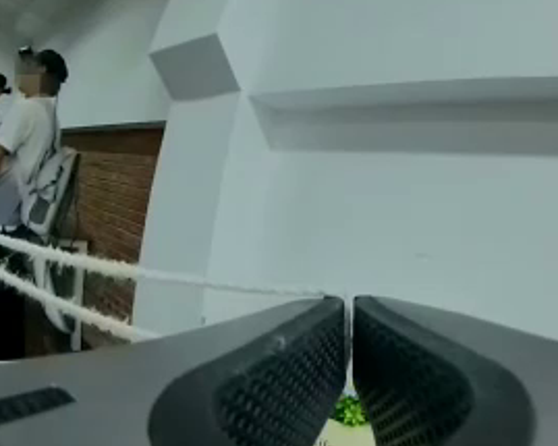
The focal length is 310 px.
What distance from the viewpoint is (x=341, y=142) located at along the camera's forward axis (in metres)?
0.98

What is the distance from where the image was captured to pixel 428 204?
2.654 ft

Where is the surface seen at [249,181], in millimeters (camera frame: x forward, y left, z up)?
(1095, 102, 140)

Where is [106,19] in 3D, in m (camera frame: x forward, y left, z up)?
(2.191, 1.537, 1.580)

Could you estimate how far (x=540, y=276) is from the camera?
24.89 inches

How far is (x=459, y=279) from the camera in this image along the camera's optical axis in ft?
2.47

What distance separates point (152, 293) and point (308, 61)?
1.01m

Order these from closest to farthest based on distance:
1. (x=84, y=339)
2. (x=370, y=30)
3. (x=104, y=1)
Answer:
(x=370, y=30)
(x=84, y=339)
(x=104, y=1)

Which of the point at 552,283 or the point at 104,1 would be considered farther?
the point at 104,1

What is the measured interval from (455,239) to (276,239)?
581mm

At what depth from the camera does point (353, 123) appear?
956mm

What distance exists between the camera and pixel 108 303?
6.095 ft

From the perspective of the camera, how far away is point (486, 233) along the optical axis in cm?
71.4

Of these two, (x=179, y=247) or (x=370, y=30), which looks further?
(x=179, y=247)

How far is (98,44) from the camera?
215.8 centimetres

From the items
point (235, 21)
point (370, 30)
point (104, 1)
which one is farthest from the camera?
point (104, 1)

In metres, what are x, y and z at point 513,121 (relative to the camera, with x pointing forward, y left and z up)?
(0.665, -0.630, 0.249)

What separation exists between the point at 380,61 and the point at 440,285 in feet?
2.11

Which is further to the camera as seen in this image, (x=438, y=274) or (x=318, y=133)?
(x=318, y=133)

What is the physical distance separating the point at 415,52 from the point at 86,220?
2272 millimetres

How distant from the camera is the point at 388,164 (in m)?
0.88

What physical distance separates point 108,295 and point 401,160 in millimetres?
1800

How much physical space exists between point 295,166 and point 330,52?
407mm
